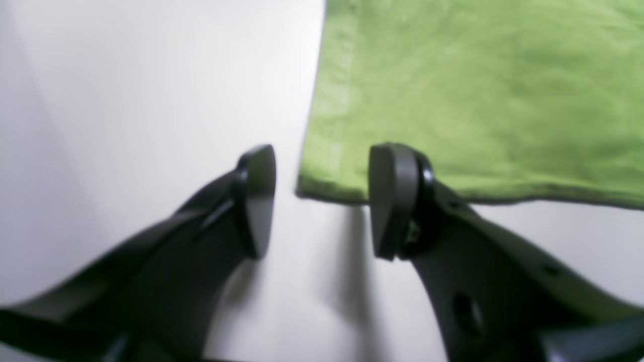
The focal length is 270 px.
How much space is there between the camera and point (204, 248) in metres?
0.072

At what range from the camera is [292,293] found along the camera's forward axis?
0.130m

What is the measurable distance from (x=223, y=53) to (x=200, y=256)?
11.4cm

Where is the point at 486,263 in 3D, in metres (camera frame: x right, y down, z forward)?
(0.036, 0.018, 0.061)

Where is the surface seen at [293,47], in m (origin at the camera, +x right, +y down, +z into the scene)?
(-0.018, -0.071, 0.142)

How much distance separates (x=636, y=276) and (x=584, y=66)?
0.108m

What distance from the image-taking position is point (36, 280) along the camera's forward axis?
0.423 feet

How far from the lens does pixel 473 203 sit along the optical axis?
0.435ft

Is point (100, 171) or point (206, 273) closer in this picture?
point (206, 273)

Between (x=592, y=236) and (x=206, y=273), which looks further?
(x=592, y=236)

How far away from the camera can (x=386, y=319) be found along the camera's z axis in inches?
5.09

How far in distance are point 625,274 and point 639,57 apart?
110mm

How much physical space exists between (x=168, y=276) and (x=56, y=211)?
122 millimetres

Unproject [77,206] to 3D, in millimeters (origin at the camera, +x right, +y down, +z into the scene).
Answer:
(-123, 11, 133)

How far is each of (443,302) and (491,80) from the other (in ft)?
0.367

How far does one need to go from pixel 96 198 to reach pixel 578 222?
0.239 m

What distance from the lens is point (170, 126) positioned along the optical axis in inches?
5.40

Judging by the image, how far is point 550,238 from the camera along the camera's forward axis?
13.3 cm

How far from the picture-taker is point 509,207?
5.27 inches

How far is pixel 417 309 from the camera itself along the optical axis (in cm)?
12.9
